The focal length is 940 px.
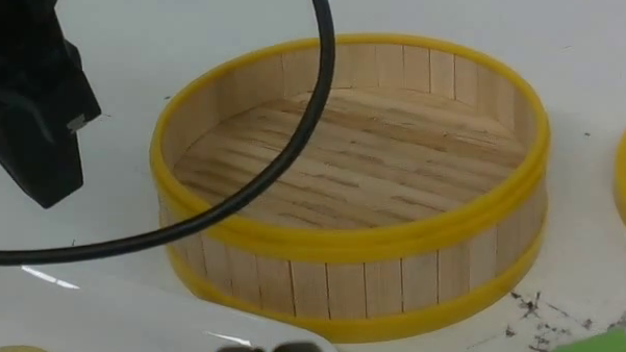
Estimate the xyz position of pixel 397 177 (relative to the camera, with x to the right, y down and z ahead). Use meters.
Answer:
(0.048, 0.001, 0.553)

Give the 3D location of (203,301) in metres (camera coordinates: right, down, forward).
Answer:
(-0.056, 0.064, 0.480)

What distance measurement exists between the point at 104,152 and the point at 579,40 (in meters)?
0.371

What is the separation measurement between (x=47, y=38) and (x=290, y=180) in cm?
24.3

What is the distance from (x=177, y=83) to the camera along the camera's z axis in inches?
29.08

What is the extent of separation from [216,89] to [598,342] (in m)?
0.283

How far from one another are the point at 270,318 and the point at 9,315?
14.7 centimetres

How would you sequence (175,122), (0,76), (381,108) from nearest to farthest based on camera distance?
(0,76)
(175,122)
(381,108)

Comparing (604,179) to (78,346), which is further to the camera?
(604,179)

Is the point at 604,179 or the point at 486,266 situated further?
the point at 604,179

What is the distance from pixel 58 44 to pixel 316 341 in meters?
0.191

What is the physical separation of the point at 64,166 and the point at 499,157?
272 mm

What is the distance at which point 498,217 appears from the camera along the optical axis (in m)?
0.469

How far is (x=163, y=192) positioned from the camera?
0.498 m

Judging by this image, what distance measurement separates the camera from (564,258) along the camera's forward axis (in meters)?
0.526

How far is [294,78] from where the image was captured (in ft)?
2.068

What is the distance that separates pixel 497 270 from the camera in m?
0.488

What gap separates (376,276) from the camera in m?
0.457

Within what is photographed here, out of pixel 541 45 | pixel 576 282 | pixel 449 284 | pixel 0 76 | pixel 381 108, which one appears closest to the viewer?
pixel 0 76

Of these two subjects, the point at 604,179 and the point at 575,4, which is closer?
the point at 604,179

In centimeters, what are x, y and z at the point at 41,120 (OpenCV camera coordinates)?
(-9.6, -2.0, 32.7)

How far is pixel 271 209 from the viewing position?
20.96 inches

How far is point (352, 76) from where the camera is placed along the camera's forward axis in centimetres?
63.9
